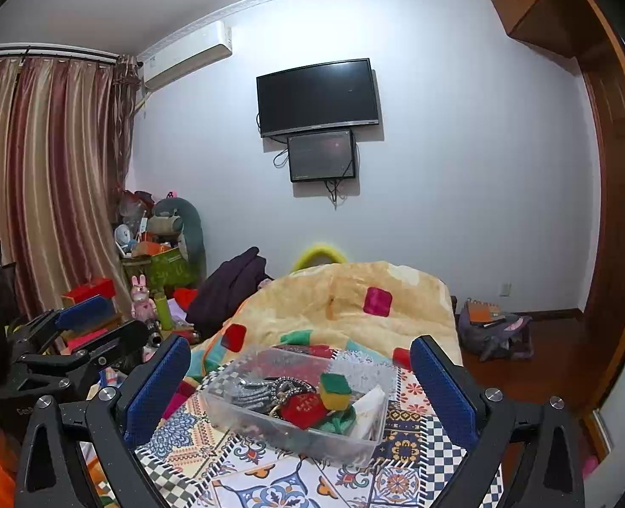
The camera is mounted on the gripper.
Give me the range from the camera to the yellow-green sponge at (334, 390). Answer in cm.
Looks like 29.4 centimetres.
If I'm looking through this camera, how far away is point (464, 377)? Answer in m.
Close to 0.082 metres.
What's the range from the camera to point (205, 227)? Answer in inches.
74.7 inches or so.
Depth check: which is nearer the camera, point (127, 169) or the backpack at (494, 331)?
It's the backpack at (494, 331).
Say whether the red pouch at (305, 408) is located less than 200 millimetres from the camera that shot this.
no
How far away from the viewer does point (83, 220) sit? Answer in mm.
Looks like 1349 millimetres.
